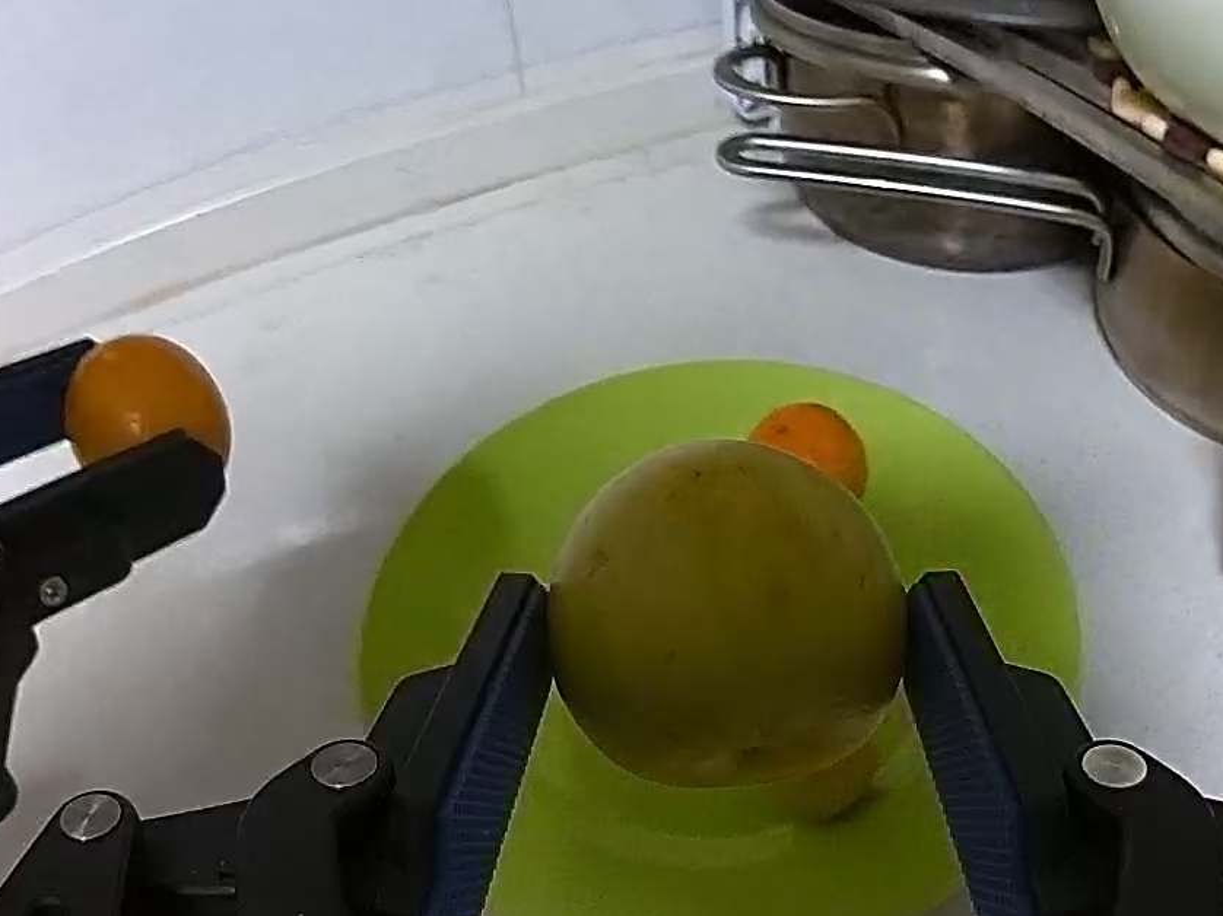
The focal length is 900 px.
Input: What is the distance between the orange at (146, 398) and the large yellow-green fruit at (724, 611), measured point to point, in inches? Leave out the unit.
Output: 4.1
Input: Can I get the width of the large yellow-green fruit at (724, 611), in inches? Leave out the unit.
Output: 1.8
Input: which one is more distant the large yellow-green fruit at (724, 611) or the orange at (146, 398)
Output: orange
